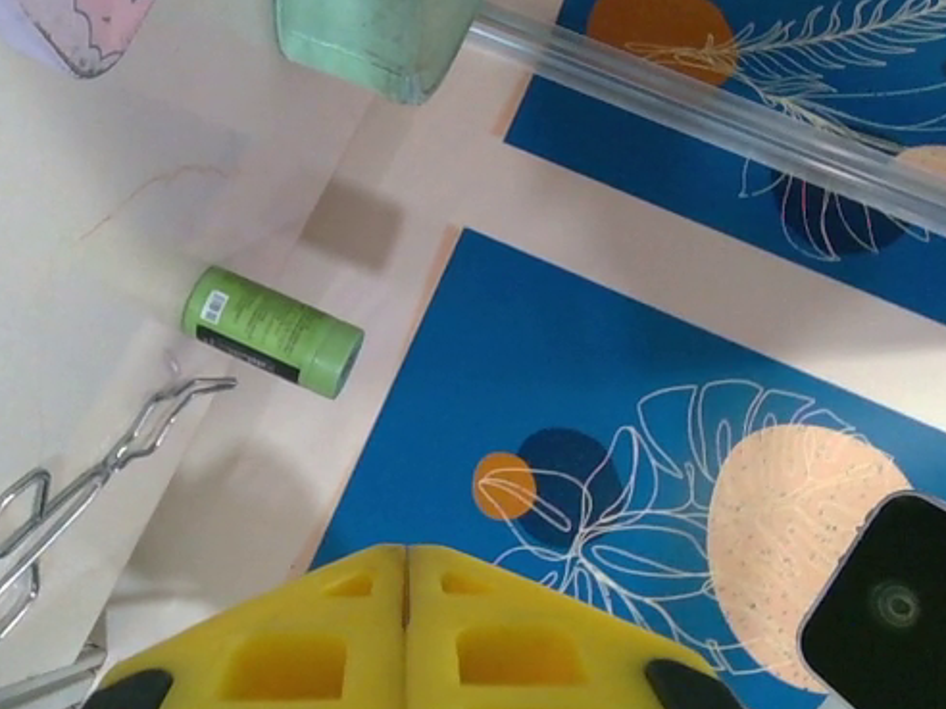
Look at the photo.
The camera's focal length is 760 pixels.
Work out how far the small green tube is from the camera's viewpoint. 469 millimetres
For a two-finger grasp, how wide is the small green tube? 47 millimetres
What length does the small green tube have? 110 millimetres
